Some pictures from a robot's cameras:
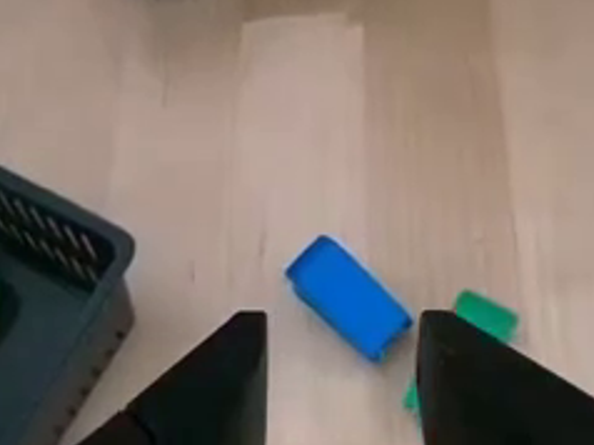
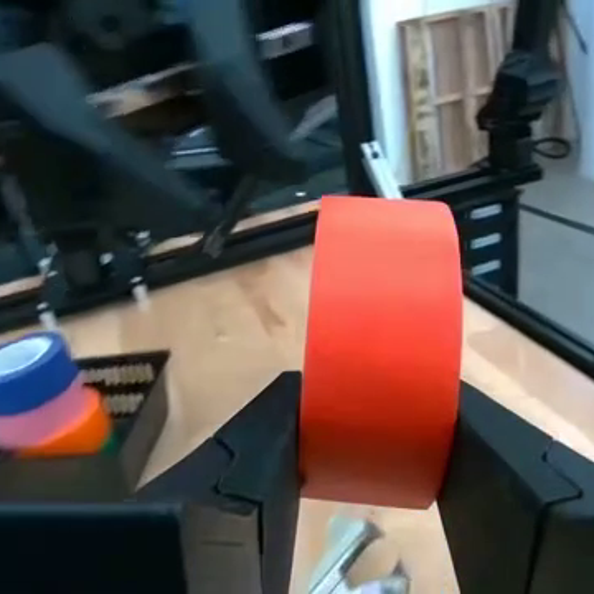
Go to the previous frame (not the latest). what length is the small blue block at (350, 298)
39 millimeters
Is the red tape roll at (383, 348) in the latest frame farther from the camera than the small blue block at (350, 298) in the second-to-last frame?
no
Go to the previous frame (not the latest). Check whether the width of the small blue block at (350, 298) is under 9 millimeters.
no
